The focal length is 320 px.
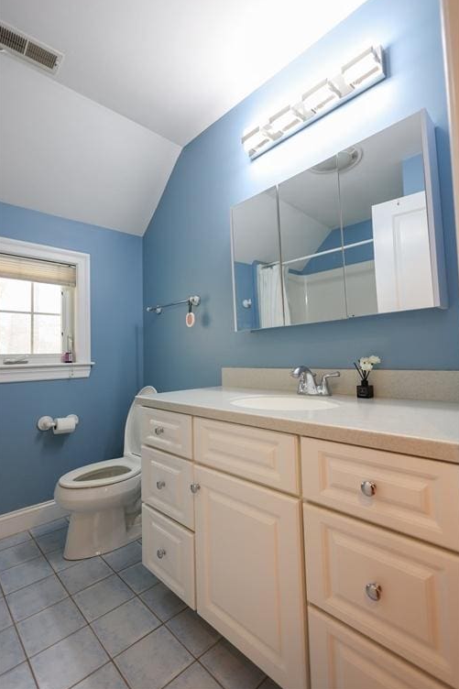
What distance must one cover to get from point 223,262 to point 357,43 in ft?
3.58

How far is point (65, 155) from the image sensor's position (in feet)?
6.40

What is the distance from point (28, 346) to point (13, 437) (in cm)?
57

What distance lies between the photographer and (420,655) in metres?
0.63

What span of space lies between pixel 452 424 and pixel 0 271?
2413 mm

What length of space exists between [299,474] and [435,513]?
0.31 m

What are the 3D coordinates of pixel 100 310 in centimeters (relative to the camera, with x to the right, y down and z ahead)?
(-95, -25, 238)

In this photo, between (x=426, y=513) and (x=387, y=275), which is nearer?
(x=426, y=513)

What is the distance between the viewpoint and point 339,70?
128 centimetres

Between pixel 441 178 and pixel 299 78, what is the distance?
2.88ft

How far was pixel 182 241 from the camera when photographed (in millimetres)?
2197

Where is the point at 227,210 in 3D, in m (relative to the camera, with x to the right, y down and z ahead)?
(-0.01, -0.77, 1.86)

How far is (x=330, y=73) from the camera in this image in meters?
1.35

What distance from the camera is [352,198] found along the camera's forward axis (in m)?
1.28

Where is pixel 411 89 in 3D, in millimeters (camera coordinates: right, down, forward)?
(647, -906, 1143)

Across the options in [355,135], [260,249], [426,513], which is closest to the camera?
[426,513]

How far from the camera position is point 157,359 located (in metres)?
2.43

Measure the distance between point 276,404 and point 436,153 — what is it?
1060 mm

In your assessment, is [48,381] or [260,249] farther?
[48,381]

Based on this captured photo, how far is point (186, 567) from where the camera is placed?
119cm

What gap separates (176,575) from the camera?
1.24 m

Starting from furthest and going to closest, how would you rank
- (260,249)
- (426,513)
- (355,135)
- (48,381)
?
(48,381) → (260,249) → (355,135) → (426,513)

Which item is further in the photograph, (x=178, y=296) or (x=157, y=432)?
(x=178, y=296)
